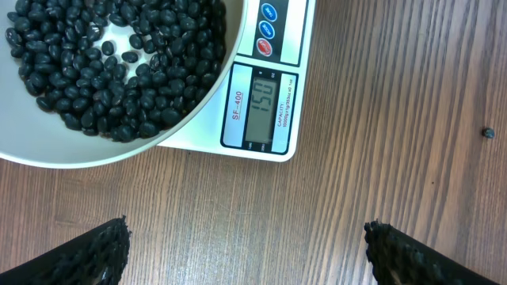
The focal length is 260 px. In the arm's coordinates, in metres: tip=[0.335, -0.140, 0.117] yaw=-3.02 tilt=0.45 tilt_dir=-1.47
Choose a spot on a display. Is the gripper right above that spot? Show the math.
Display: at (259, 127)
Going straight down, the gripper lands at: (252, 182)
Gap right in the picture ≈ 0.006 m
Gap up in the picture ≈ 0.046 m
Picture right, in the arm's axes = (cos(yaw), sin(yaw)) = (cos(-3.02), sin(-3.02)) = (-0.993, -0.121)
Picture up, in the arm's axes = (-sin(yaw), cos(yaw)) = (0.121, -0.993)
Move = gap right × picture right + gap up × picture up = 0.006 × (-0.993, -0.121) + 0.046 × (0.121, -0.993) = (0.000, -0.046) m
New position = tip + move = (0.335, -0.140) + (0.000, -0.046) = (0.335, -0.186) m
Length of the move = √(0.000² + (-0.046)²) = 0.046 m
Lined up (within 0.02 m)? 0.046 ≥ 0.02, so no
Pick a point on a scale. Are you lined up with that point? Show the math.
Scale: at (243, 126)
Going straight down, the gripper lands at: (252, 182)
Gap right in the picture ≈ -0.007 m
Gap up in the picture ≈ 0.047 m
Picture right, in the arm's axes = (cos(yaw), sin(yaw)) = (cos(-3.02), sin(-3.02)) = (-0.993, -0.121)
Picture up, in the arm's axes = (-sin(yaw), cos(yaw)) = (0.121, -0.993)
Move = gap right × picture right + gap up × picture up = -0.007 × (-0.993, -0.121) + 0.047 × (0.121, -0.993) = (0.013, -0.046) m
New position = tip + move = (0.335, -0.140) + (0.013, -0.046) = (0.348, -0.186) m
Length of the move = √(0.013² + (-0.046)²) = 0.048 m
Lined up (within 0.02 m)? 0.048 ≥ 0.02, so no
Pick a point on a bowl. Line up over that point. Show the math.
Bowl: at (40, 143)
Going straight down, the gripper lands at: (252, 182)
Gap right in the picture ≈ -0.114 m
Gap up in the picture ≈ 0.033 m
Picture right, in the arm's axes = (cos(yaw), sin(yaw)) = (cos(-3.02), sin(-3.02)) = (-0.993, -0.121)
Picture up, in the arm's axes = (-sin(yaw), cos(yaw)) = (0.121, -0.993)
Move = gap right × picture right + gap up × picture up = -0.114 × (-0.993, -0.121) + 0.033 × (0.121, -0.993) = (0.117, -0.019) m
New position = tip + move = (0.335, -0.140) + (0.117, -0.019) = (0.452, -0.159) m
Length of the move = √(0.117² + (-0.019)²) = 0.119 m
Lined up before moving (within 0.02 m)? 0.119 ≥ 0.02, so no
